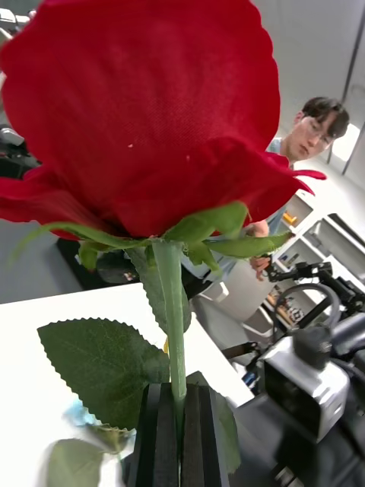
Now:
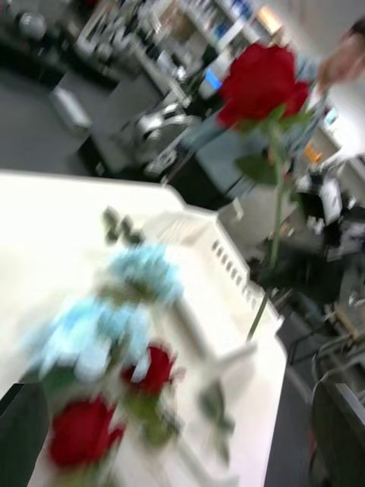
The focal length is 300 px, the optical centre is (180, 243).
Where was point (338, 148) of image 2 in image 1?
[311, 210]
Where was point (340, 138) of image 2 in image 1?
[311, 200]
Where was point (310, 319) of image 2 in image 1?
hidden
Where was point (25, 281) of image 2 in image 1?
out of view
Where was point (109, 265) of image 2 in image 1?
[66, 407]
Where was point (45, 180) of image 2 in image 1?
out of view
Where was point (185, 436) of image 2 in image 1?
out of view
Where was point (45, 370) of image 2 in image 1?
out of view
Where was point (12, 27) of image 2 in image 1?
out of view
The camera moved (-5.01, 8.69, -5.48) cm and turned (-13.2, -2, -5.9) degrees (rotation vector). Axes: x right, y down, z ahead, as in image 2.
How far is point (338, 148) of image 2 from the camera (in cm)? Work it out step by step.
Match in image 1: (311, 210)
Lens distortion: small
Corrected for the turn = (311, 210) rotated by (13.2, 2, 5.9) degrees = (337, 151)
Shift in y = 151 - 148 = 3 px, too small to triangulate
Estimated depth ≈ 464.9 cm
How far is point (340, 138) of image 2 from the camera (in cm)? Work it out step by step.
Match in image 1: (311, 200)
Lens distortion: small
Corrected for the turn = (311, 200) rotated by (13.2, 2, 5.9) degrees = (339, 140)
Shift in y = 140 - 138 = 2 px, too small to triangulate
Estimated depth ≈ 460.7 cm
